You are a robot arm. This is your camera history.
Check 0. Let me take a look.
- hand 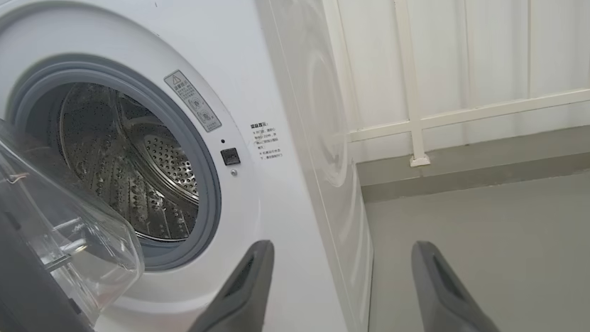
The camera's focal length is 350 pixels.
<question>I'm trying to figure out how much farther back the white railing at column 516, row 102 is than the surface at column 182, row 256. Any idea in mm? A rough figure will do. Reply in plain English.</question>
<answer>The depth of the white railing at column 516, row 102 minus the depth of the surface at column 182, row 256 comes out to 547 millimetres.</answer>
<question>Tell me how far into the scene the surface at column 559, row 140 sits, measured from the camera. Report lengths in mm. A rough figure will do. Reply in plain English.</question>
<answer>From where the picture was taken, the surface at column 559, row 140 is about 1098 millimetres away.</answer>
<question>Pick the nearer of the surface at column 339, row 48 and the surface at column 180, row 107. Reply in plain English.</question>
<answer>Out of the surface at column 339, row 48 and the surface at column 180, row 107, closest to the camera is the surface at column 180, row 107.</answer>
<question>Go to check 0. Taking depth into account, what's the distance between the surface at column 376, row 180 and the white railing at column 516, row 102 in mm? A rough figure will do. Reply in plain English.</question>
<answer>The distance from the surface at column 376, row 180 to the white railing at column 516, row 102 is 539 millimetres.</answer>
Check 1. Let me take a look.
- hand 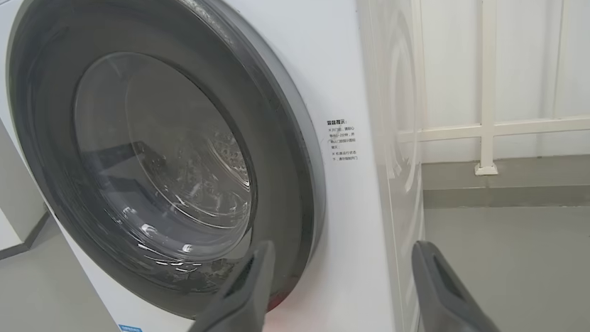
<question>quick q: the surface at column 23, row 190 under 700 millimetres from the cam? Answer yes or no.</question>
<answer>No</answer>
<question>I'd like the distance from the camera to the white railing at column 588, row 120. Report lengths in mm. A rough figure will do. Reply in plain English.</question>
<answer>The image puts the white railing at column 588, row 120 at a depth of 960 millimetres.</answer>
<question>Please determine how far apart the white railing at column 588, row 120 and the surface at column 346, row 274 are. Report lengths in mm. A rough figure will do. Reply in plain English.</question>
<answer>The white railing at column 588, row 120 and the surface at column 346, row 274 are 1017 millimetres apart.</answer>
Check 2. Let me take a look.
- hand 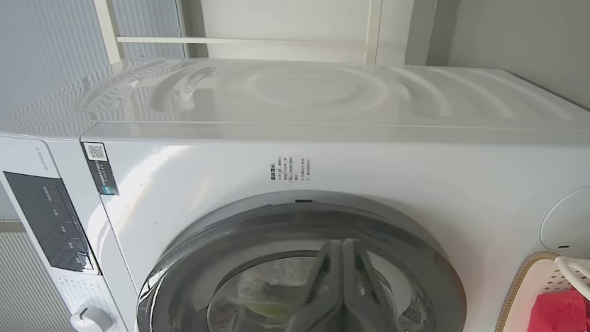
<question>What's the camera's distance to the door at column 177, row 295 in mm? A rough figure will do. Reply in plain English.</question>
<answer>The distance from the camera to the door at column 177, row 295 is 469 millimetres.</answer>
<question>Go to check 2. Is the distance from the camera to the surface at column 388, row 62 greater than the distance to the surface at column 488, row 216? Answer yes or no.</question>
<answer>Yes</answer>
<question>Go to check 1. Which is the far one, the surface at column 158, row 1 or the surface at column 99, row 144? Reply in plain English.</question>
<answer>Comparing the surface at column 158, row 1 with the surface at column 99, row 144, the object at greater depth is the surface at column 99, row 144.</answer>
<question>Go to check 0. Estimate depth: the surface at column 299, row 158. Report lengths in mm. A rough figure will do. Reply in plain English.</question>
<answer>Along the camera's viewing axis, the surface at column 299, row 158 is 436 millimetres out.</answer>
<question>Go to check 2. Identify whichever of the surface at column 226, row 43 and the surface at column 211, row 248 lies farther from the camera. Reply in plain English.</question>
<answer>Looking at the surface at column 226, row 43 and the surface at column 211, row 248, the one further back is the surface at column 226, row 43.</answer>
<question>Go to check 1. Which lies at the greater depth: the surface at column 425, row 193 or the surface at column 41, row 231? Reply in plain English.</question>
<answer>Of the surface at column 425, row 193 and the surface at column 41, row 231, the camera is farther from the surface at column 41, row 231.</answer>
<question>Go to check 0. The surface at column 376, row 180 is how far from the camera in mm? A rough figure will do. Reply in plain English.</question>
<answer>From where the picture was taken, the surface at column 376, row 180 is about 1172 millimetres away.</answer>
